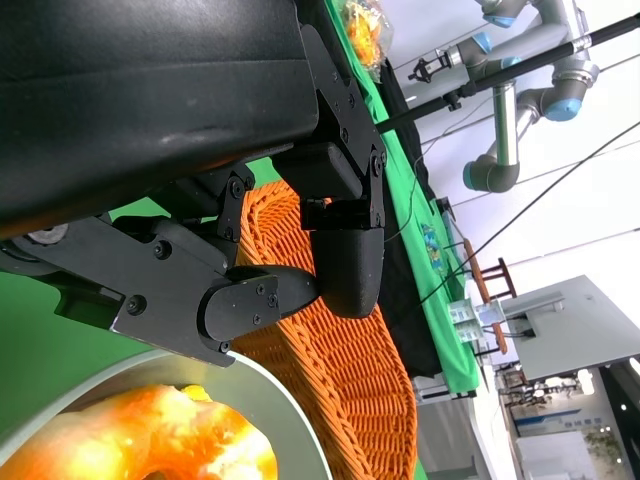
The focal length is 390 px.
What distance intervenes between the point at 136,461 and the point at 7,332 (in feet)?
0.36

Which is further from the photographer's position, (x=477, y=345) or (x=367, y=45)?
(x=477, y=345)

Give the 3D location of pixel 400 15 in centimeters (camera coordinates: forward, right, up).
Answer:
(155.6, 29.5, 90.2)

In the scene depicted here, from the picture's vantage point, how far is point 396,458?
0.37 meters

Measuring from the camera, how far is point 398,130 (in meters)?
1.06

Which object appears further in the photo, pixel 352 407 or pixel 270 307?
pixel 352 407

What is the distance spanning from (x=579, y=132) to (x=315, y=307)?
1.74 metres

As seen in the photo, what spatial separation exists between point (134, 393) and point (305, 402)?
0.458 feet

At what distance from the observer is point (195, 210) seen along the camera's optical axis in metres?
0.13

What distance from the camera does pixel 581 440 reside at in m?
4.63

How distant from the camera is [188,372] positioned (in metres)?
0.18

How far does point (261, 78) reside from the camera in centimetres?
7.3

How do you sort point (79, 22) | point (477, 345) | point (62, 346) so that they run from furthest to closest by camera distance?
point (477, 345) > point (62, 346) > point (79, 22)

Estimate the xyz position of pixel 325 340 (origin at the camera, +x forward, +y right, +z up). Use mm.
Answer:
(427, -1, -108)

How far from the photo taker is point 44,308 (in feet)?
0.68

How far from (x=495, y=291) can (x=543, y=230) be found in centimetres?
79.7

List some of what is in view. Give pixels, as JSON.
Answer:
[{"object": "basket", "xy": [330, 380]}]

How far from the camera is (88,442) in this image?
125 mm
